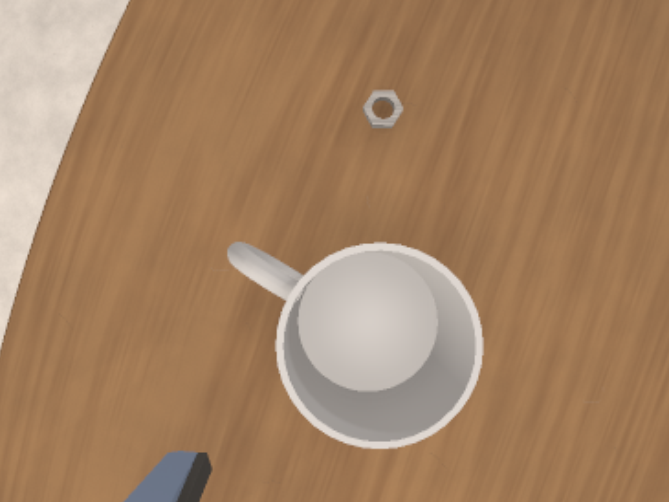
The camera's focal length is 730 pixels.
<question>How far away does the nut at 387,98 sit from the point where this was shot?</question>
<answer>around 39.2cm</answer>
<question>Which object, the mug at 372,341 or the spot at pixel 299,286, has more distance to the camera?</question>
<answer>the mug at 372,341</answer>
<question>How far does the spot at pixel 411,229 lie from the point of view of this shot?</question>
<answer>around 40.1cm</answer>
